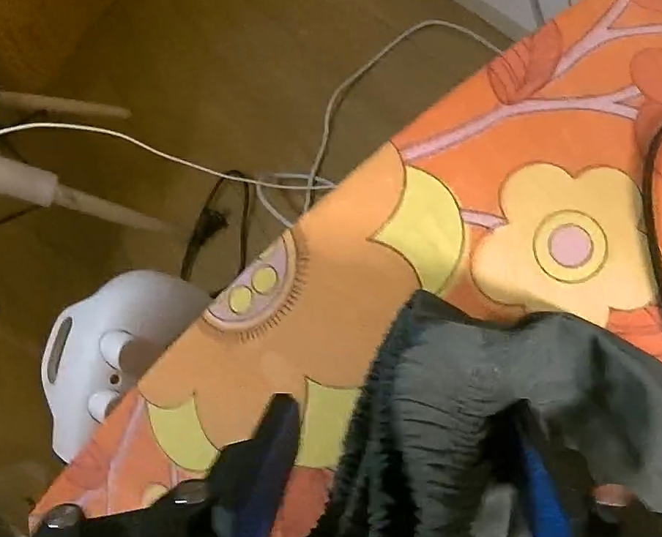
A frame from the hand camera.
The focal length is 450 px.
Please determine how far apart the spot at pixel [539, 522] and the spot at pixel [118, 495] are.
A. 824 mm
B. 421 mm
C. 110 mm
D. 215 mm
D
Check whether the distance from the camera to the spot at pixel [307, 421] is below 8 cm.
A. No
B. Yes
A
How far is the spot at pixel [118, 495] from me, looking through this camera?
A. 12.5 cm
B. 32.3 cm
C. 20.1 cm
C
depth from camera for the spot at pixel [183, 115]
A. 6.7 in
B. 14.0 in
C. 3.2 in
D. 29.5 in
D
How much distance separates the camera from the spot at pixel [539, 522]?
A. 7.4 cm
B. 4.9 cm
A
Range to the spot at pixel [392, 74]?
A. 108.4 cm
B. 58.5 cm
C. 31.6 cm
B
